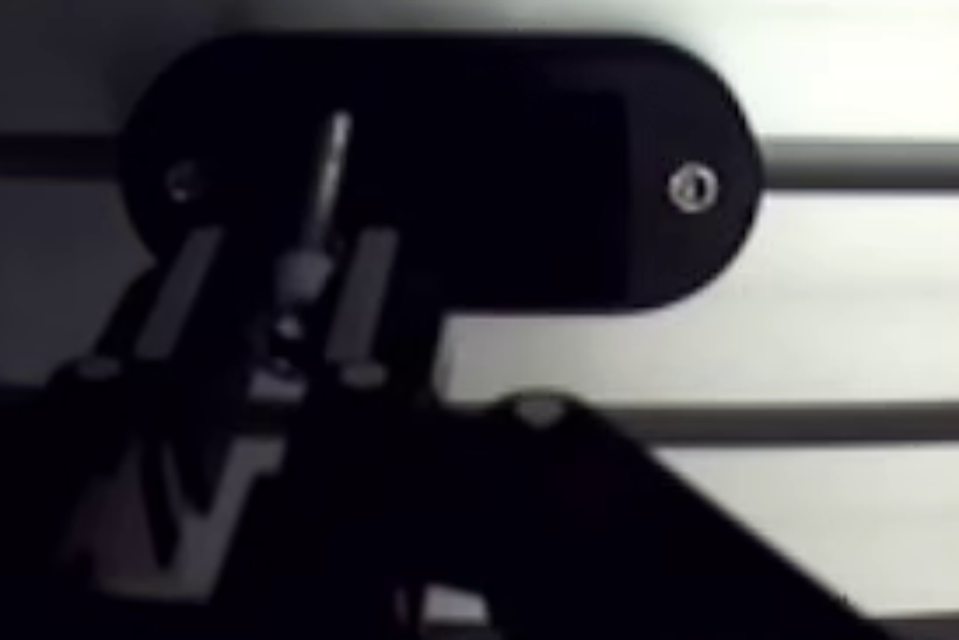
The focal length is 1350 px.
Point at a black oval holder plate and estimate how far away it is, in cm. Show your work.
Pixel: (530, 131)
Edges: (120, 173), (761, 173)
Size in the image = 761 - 120 = 641 px
Physical size ≈ 10.3 cm
Depth = focal length × physical size / size in the image = 1350 × 10.3 / 641 = 21.7 cm
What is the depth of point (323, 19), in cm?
21.5
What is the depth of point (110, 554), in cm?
12.0
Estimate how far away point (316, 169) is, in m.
0.197
